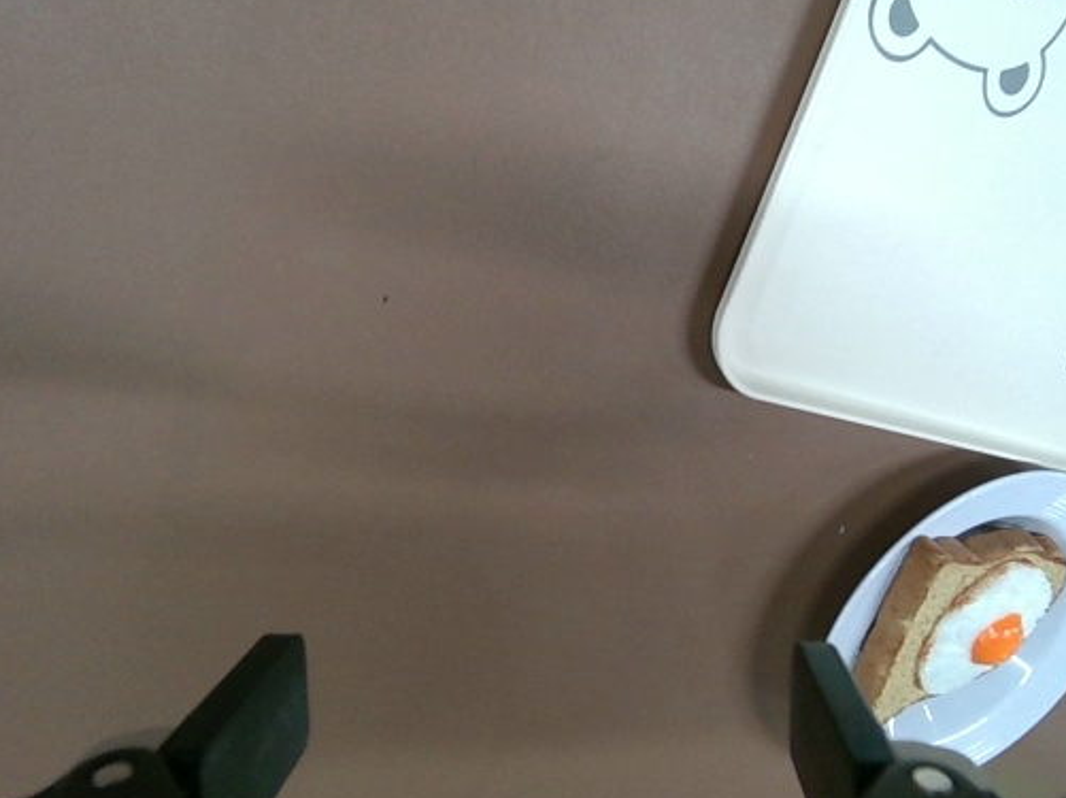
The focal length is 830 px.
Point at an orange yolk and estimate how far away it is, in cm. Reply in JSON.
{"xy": [1001, 641], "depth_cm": 44.3}
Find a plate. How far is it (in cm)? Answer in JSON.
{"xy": [986, 716], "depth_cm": 51.0}
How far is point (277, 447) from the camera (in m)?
0.313
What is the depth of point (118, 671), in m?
0.323
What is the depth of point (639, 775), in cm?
45.2
